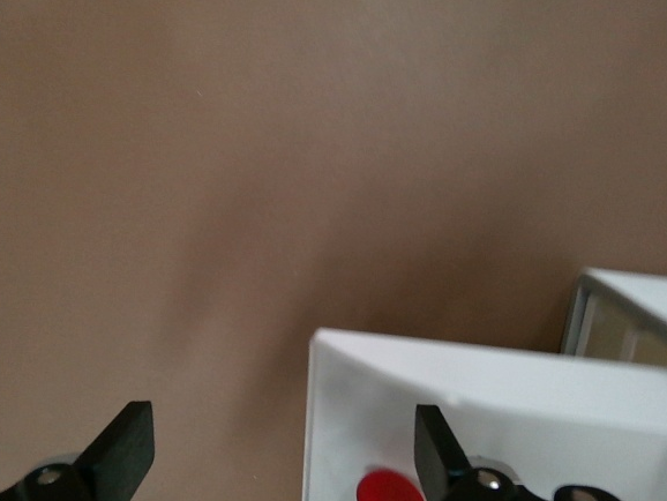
Prompt: sideways move needed to align with the red button? Round it. Spell it out.
Response: Right: five centimetres

Prompt: Please report the distance between the lens and the red button. Round it. Spell it out.
Response: Twenty-three centimetres

